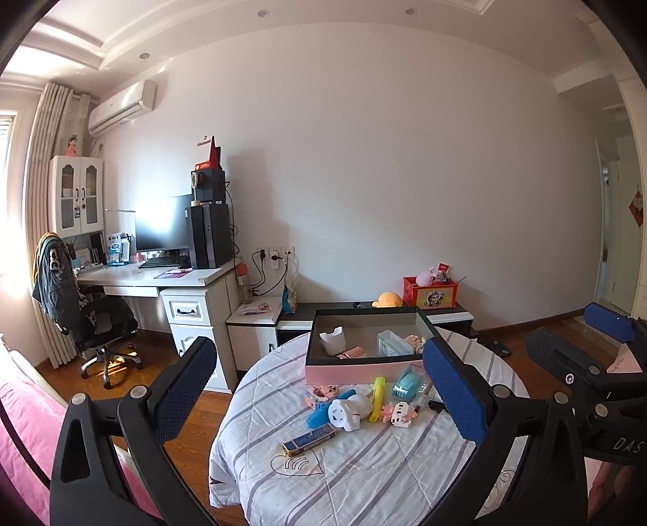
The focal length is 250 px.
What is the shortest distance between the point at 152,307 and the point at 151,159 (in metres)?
1.277

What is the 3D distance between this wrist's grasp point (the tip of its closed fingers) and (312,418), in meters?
0.279

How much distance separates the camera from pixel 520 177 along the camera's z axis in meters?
1.431

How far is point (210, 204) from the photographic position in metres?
1.290

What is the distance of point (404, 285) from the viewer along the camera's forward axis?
5.355ft

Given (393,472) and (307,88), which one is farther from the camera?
(307,88)

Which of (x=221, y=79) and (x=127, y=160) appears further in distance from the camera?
(x=127, y=160)

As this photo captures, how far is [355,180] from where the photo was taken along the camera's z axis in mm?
1535

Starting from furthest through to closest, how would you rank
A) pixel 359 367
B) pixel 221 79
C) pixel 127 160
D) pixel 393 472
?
pixel 127 160 → pixel 221 79 → pixel 359 367 → pixel 393 472

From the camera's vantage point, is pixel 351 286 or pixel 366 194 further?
pixel 351 286

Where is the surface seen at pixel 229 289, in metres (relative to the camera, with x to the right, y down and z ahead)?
(-0.529, 0.137, 1.426)

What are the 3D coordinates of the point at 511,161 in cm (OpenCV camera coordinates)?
(156.2, -84.0, 141.3)

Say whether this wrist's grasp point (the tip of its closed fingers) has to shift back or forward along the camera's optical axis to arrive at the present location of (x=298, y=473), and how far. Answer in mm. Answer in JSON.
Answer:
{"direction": "forward", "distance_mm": 108}

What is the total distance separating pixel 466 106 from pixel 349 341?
192.9 centimetres

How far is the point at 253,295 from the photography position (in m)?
1.675

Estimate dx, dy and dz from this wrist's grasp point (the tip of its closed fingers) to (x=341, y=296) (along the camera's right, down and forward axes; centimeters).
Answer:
(16.4, 17.1, 155.6)

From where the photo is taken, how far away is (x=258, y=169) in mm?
1546

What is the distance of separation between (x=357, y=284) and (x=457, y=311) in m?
0.704

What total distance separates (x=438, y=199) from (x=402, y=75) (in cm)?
98.2

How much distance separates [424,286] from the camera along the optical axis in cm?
144.5

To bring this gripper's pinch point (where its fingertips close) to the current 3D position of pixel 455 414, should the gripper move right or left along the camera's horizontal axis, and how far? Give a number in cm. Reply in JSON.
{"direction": "right", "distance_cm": 5.2}

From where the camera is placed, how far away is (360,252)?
1.622m

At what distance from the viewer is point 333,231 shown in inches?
63.20

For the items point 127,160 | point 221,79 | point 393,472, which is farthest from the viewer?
point 127,160

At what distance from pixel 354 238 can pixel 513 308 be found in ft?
5.120

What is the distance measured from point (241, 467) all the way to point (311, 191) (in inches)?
59.81

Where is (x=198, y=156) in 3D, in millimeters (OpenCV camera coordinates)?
(-731, -674, 1299)
